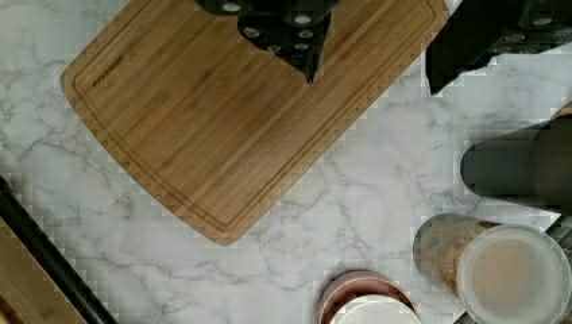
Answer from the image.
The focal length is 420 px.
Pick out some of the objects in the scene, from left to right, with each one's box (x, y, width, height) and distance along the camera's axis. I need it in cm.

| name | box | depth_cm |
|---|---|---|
| brown wooden board | [0, 219, 85, 105] | 43.8 |
| black rod | [0, 177, 117, 147] | 42.5 |
| wooden cutting board | [62, 0, 387, 244] | 50.2 |
| clear jar with white lid | [414, 215, 158, 109] | 38.1 |

